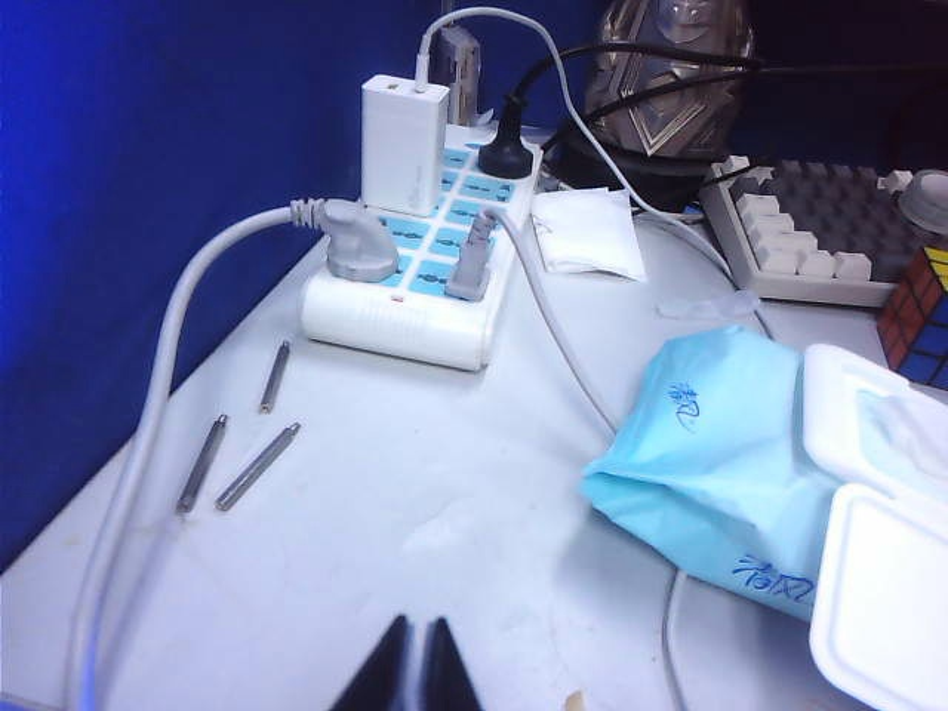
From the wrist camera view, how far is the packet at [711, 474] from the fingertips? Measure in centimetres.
16.3 cm.
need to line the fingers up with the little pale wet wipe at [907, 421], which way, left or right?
Right.
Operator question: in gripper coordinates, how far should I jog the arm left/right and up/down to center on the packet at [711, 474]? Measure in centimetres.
Right 8.6 cm, down 6.9 cm.
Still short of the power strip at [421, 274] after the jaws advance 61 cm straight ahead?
No.
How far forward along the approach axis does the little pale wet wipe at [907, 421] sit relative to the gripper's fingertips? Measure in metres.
0.153 m.
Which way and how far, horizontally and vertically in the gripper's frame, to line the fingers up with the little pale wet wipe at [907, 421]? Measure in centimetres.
Right 16.9 cm, down 6.8 cm.
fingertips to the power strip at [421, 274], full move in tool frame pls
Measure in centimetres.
Left 2.7 cm, down 5.3 cm, forward 26.3 cm.
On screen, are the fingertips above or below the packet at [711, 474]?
Below.
